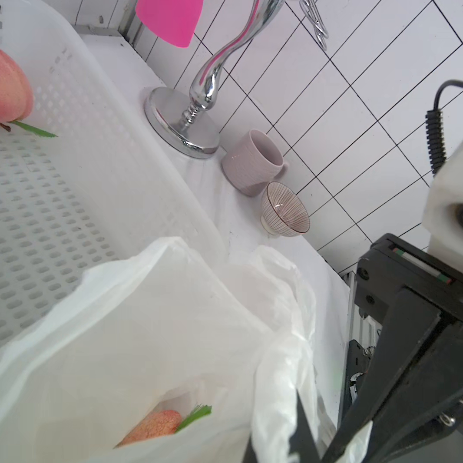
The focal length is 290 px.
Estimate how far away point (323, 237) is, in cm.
71.4
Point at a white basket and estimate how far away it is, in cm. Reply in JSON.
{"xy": [26, 208], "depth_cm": 29.2}
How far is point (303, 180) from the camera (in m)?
0.663
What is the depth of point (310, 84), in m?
0.576
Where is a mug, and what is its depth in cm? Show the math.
Pixel: (254, 164)
Edges: (231, 183), (274, 143)
Size in the image = √((274 - 231)² + (183 - 143)²) = 59 px
True size ≈ 12.0 cm
Depth = focal length · true size / size in the image = 290 · 12.0 / 59 = 59.0 cm
